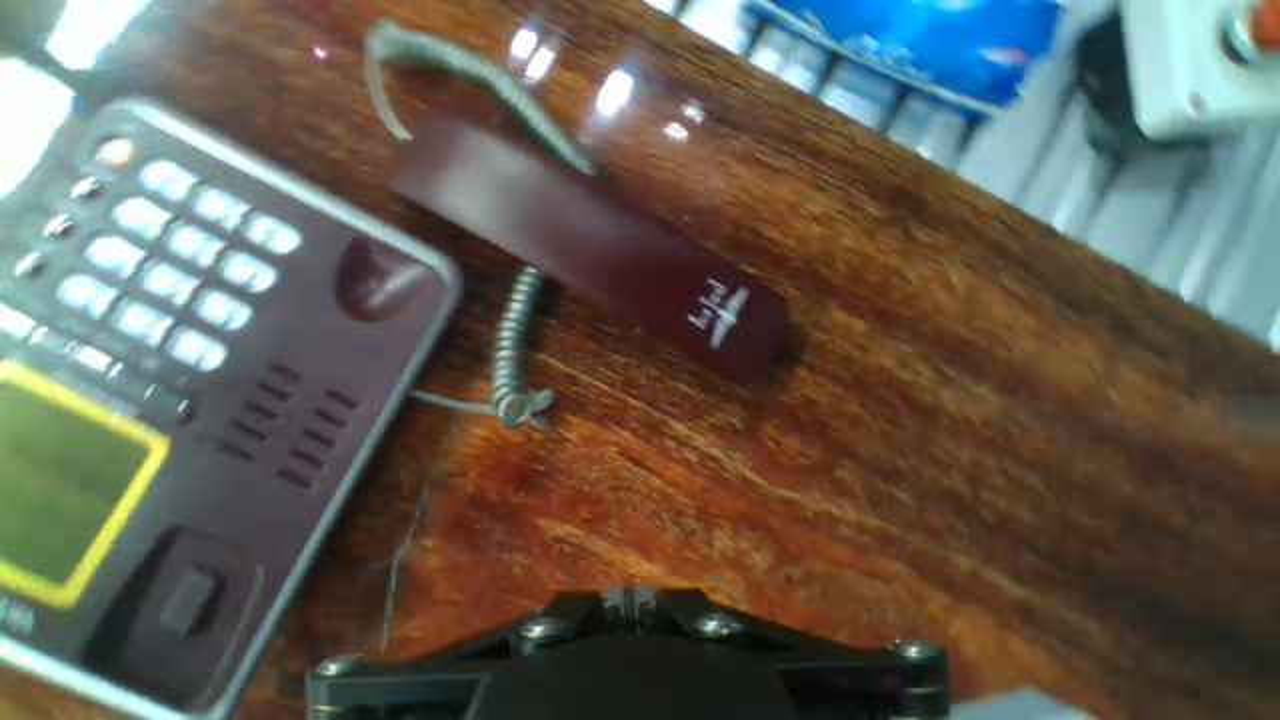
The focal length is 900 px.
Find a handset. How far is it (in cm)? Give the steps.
Position in the image: (599, 253)
Opposite edges: (571, 287), (623, 196)
Size in the image = √((623 − 571)² + (287 − 196)²) = 105 px
True size ≈ 4.6 cm
Depth = focal length × true size ÷ size in the image = 900 × 4.6 ÷ 105 = 39.4 cm
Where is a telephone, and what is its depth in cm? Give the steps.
Position in the image: (181, 381)
Opposite edges: (11, 664), (274, 167)
Size in the image = √((274 − 11)² + (664 − 167)²) = 562 px
True size ≈ 21.1 cm
Depth = focal length × true size ÷ size in the image = 900 × 21.1 ÷ 562 = 33.8 cm
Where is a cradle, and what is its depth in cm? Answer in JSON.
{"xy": [301, 433], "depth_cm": 36.2}
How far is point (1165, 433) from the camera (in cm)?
46.1
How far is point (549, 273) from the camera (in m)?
0.390
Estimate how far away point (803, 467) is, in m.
0.435
